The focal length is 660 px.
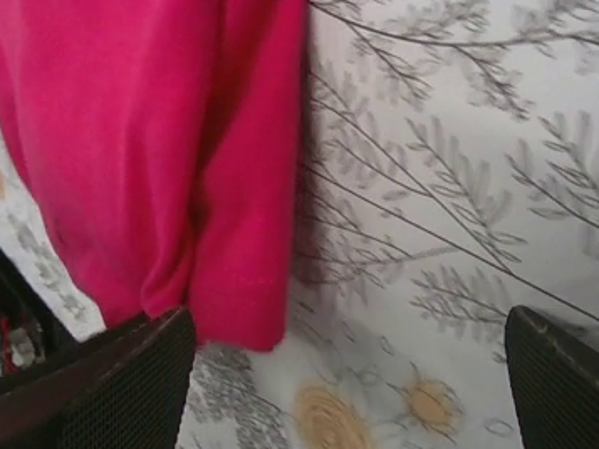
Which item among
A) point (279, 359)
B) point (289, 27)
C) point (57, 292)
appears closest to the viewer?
point (289, 27)

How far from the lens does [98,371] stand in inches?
4.15

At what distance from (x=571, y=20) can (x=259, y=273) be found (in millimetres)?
101

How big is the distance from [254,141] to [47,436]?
104 millimetres

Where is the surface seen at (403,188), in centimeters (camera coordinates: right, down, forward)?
(2.6, -0.9, 16.4)

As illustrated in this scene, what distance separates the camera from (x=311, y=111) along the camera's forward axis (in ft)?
0.601

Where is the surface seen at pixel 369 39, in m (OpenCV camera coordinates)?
(0.017, -0.045, 0.159)

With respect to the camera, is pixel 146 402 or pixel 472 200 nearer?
pixel 146 402

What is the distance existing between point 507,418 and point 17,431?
0.117 m

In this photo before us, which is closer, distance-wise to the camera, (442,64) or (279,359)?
(442,64)

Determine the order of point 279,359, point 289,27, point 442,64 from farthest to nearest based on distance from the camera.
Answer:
point 279,359, point 289,27, point 442,64

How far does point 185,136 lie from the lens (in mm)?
173

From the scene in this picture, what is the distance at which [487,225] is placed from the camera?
14.7cm

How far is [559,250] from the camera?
0.134 meters

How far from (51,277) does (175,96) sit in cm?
27.5

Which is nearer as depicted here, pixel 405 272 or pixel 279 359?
pixel 405 272

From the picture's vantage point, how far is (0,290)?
49.2 cm

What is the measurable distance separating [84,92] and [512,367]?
145 mm

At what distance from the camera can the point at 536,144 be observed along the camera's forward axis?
0.433 feet

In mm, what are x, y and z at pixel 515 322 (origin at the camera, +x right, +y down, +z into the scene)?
(47, 21, 139)

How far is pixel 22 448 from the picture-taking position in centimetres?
7.7

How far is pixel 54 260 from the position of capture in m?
0.395

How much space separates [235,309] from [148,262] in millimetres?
30
